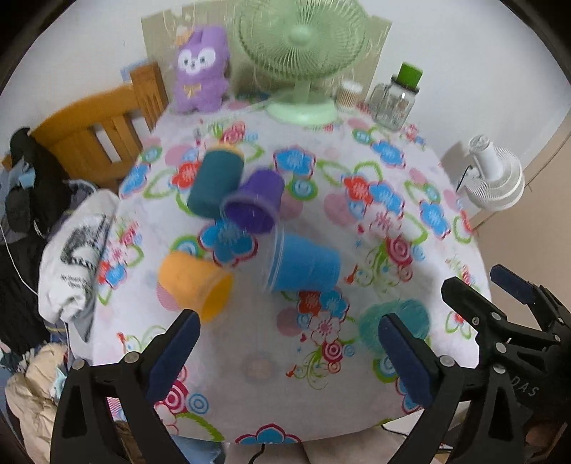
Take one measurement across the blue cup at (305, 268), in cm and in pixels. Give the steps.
Physical span ≈ 5.8 cm
Edge pixels: (301, 291), (311, 240)
Span in pixels = √((311 − 301)² + (291 − 240)²) = 52 px
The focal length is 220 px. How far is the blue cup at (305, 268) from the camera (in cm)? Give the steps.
Distance = focal length × physical span ÷ span in pixels = 220 × 5.8 ÷ 52 = 24.5 cm
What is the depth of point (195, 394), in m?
0.212
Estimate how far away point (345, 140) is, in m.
0.419
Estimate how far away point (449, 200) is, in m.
0.389
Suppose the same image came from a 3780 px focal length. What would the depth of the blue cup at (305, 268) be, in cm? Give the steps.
Distance = focal length × physical span ÷ span in pixels = 3780 × 5.8 ÷ 52 = 421.6 cm
